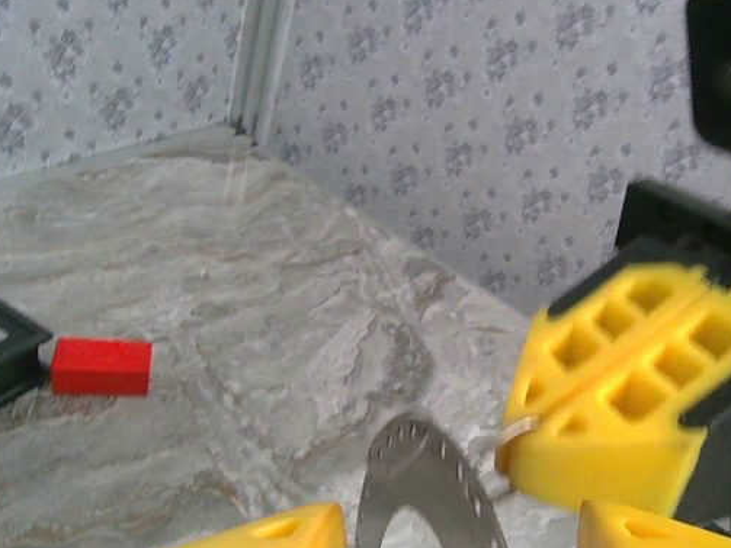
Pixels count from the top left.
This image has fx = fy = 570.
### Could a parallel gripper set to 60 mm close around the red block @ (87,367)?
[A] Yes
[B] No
[A]

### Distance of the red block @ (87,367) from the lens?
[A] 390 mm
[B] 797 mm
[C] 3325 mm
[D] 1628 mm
[A]

